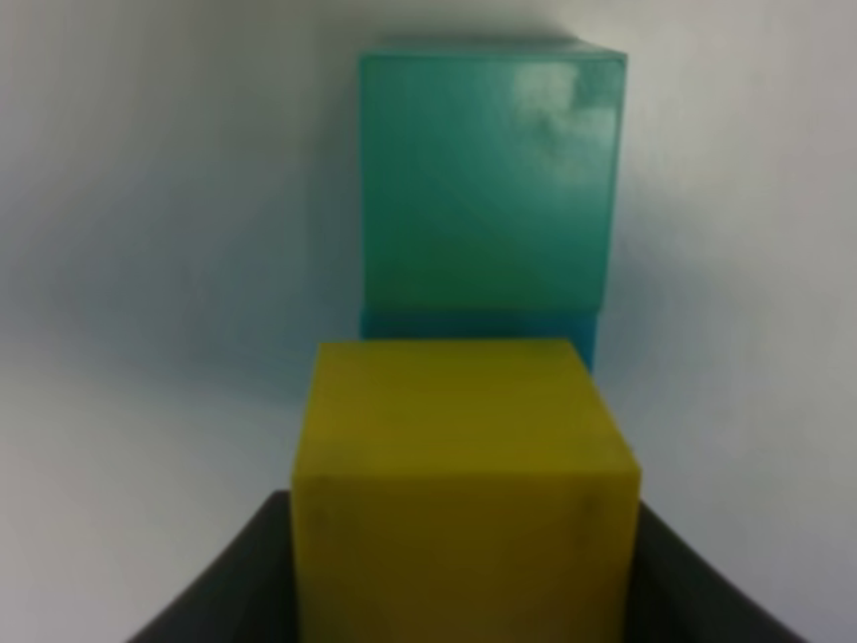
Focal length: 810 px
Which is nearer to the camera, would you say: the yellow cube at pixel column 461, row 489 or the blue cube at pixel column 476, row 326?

yellow cube

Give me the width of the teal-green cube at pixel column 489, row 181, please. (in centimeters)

4.3

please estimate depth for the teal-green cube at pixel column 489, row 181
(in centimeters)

13.8

